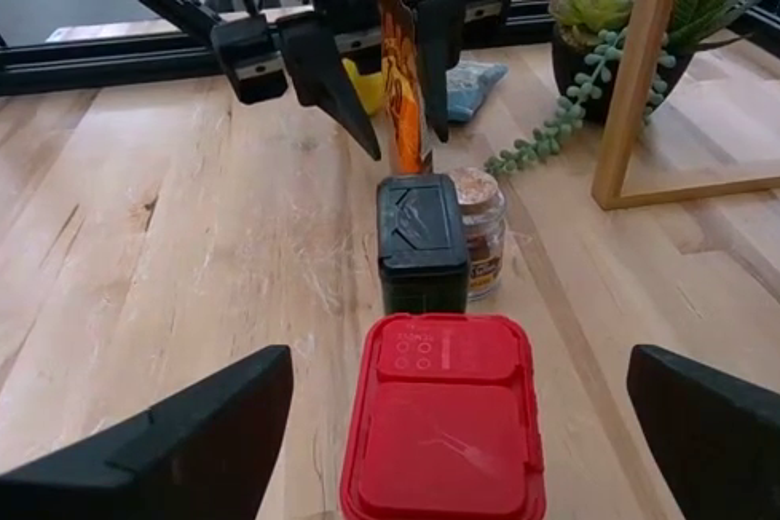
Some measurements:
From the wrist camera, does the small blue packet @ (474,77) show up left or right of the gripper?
Right.
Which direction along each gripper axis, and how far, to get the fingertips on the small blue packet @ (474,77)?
3.5 centimetres right, 6.6 centimetres up, 35.2 centimetres forward.
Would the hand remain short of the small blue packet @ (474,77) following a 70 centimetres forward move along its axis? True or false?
False.
